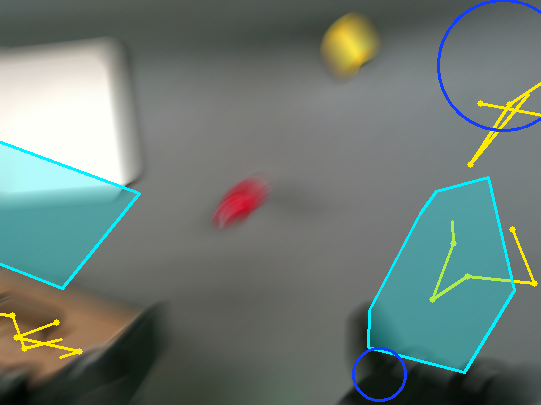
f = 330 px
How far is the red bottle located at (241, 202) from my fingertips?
11.5in
